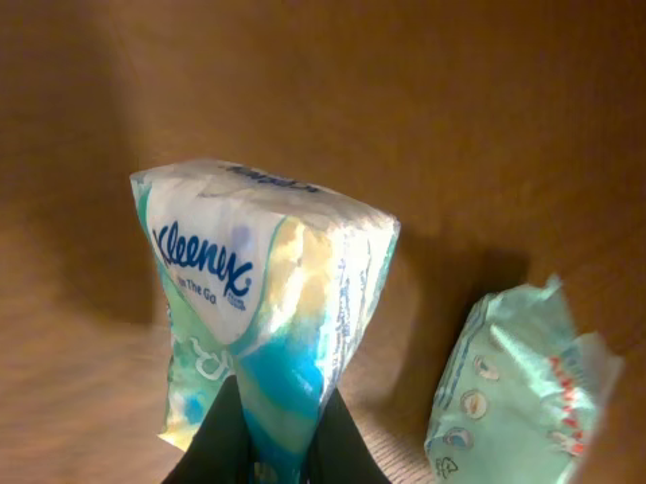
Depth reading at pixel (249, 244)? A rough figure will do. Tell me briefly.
Along the camera's viewing axis, pixel (249, 244) is 7 centimetres out.
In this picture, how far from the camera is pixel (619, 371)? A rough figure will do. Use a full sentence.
The distance from the camera to pixel (619, 371) comes out to 32 centimetres.
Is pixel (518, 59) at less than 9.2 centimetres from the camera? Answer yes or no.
No
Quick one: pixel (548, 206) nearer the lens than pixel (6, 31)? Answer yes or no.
No
